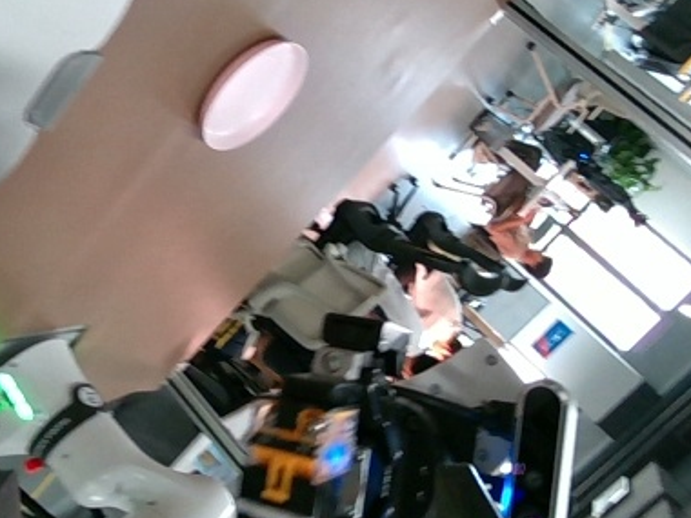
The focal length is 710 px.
[request] what's the gap in depth from the surface at <348, 120> to the surface at <206, 411>
In inches, please. Answer in a sentence.
[reply] Depth difference is 15 in.
[request] In this picture, how far from the camera is the surface at <139, 17>, in inches? Tell me briefly.
[reply] Somewhere near 27 in.
[request] Is the surface at <208, 122> nearer than 20 in to the camera or not? Reply YES or NO.
[reply] NO
[request] I want to know how far the surface at <348, 120> is from the surface at <208, 122>. In inches, please. Tell me briefly.
[reply] approx 18 in
